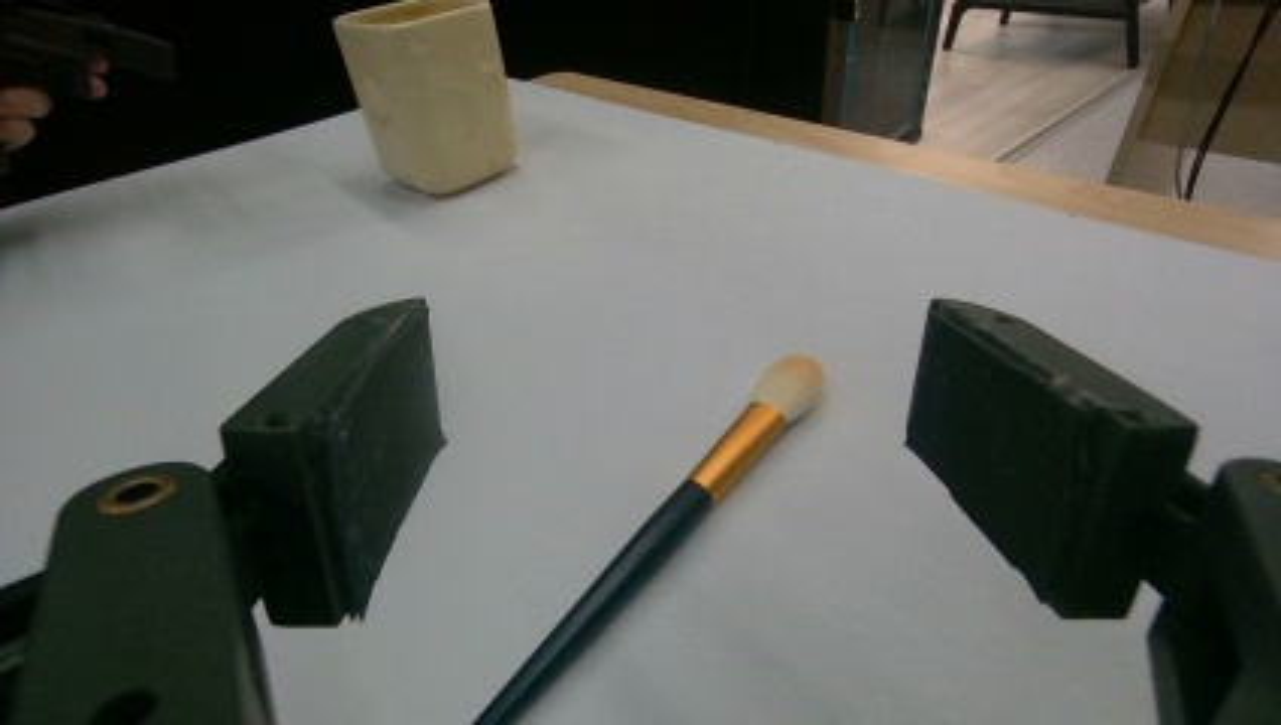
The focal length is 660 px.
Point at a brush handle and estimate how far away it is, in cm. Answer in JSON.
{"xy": [651, 545], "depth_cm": 19.8}
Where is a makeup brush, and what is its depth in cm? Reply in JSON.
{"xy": [790, 388], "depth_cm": 24.2}
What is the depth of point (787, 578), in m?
0.192
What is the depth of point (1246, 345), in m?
0.253
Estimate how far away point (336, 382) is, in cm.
7.7
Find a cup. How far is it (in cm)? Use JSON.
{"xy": [421, 43], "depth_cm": 39.1}
